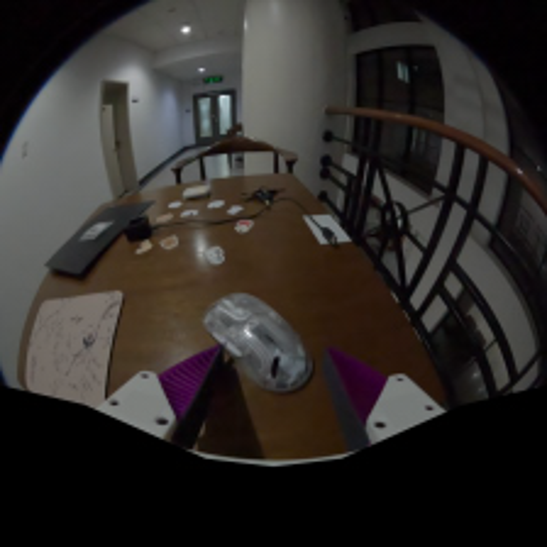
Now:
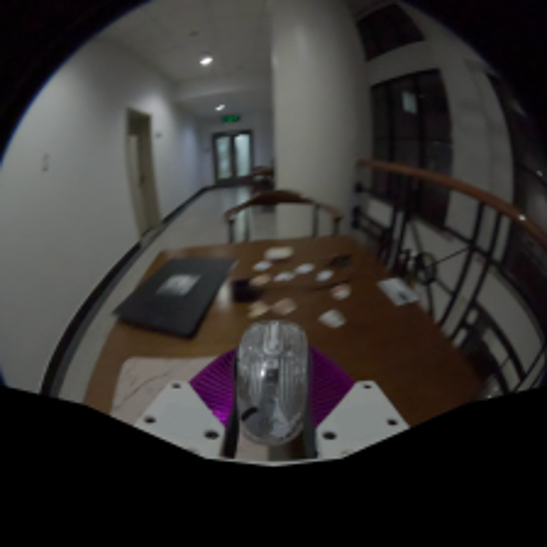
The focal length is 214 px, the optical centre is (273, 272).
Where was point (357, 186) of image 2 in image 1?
[326, 135]
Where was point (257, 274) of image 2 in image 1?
[164, 213]
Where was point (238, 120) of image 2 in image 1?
[220, 81]
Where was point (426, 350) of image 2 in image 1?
[340, 308]
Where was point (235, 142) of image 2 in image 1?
[217, 102]
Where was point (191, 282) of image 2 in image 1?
[105, 226]
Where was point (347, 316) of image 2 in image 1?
[235, 252]
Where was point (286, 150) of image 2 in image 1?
[251, 101]
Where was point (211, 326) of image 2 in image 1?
[100, 265]
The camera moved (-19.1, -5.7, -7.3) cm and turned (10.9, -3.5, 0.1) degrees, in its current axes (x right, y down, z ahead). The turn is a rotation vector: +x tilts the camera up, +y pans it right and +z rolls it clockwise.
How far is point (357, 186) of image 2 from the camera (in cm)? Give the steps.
Match in image 1: (326, 135)
Lens distortion: too large to triangulate
Estimated depth ≈ 146.4 cm
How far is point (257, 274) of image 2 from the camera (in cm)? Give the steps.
Match in image 1: (164, 213)
Lens distortion: too large to triangulate
Estimated depth ≈ 55.9 cm
